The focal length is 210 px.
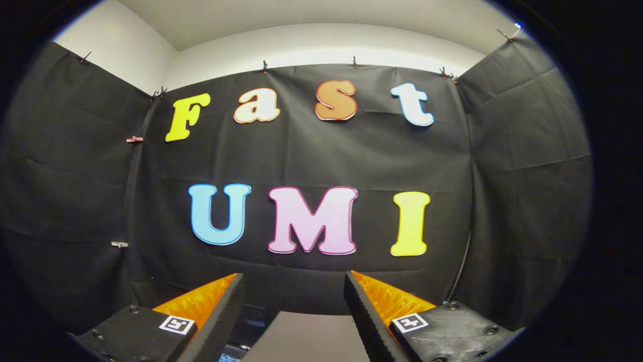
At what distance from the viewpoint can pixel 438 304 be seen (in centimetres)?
66.1

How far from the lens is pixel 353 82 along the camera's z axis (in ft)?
3.021

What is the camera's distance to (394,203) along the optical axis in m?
0.786

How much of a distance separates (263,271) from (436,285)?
761 millimetres

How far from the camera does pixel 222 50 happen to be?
4.076 ft

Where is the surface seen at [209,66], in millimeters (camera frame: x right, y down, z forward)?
(-825, -1047, 1193)

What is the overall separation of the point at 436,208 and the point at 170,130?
143.4cm

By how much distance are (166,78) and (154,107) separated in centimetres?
54.0

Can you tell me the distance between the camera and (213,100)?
3.151 feet

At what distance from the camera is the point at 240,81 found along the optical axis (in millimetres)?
981

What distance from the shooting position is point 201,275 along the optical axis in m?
0.744

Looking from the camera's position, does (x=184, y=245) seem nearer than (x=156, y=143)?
Yes

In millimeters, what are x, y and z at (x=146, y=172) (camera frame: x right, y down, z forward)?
(-1007, -69, 880)

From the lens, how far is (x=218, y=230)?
796mm

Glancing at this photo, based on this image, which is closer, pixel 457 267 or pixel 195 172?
pixel 457 267

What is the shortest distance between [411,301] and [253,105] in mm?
1052

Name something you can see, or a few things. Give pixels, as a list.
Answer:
- thin cable [460,268]
- white ceiling [298,9]

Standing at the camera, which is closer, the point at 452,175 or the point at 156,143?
the point at 452,175
